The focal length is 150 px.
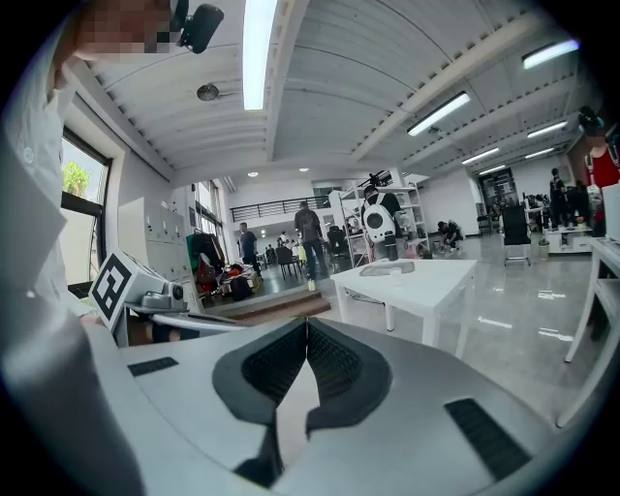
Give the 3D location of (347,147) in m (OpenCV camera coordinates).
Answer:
(0.833, -2.183, 2.829)

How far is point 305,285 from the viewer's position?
2.802m

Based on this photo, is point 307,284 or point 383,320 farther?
point 307,284

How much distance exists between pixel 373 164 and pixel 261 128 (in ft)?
9.319

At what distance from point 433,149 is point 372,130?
203.2 cm

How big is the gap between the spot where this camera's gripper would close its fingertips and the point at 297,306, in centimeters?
238.2

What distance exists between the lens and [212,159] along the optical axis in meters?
2.187

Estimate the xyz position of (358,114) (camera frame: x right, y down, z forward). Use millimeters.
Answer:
(802, -2143, 1840)

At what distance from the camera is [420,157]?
10.188ft

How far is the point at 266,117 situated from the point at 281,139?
599 mm

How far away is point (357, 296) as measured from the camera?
2.300 m

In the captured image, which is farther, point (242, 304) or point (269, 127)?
point (242, 304)

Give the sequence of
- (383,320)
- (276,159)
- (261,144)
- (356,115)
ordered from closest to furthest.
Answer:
(383,320) < (356,115) < (261,144) < (276,159)

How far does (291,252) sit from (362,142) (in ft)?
9.572

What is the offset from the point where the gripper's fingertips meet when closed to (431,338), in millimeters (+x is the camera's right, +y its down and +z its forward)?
(460, 290, 290)

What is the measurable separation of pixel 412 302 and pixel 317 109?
8.289ft

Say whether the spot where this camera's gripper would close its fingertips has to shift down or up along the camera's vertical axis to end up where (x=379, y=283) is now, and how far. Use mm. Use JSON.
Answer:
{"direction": "down", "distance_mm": 151}

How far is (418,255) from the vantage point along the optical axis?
3269 mm

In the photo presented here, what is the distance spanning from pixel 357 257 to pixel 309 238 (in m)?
1.092

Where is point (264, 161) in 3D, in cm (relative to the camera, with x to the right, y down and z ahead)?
(-83.9, -160.5, 247.1)

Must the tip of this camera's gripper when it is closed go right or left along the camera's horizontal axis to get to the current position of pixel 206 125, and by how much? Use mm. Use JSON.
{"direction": "left", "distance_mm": 1393}

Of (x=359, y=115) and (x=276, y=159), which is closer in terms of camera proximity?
(x=359, y=115)

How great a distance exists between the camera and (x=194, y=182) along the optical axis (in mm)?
2266

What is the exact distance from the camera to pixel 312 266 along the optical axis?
3114mm

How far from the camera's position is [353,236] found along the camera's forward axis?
9.703 feet

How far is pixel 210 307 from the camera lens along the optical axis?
7.572ft

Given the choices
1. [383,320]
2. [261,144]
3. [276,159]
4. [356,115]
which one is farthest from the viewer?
[276,159]
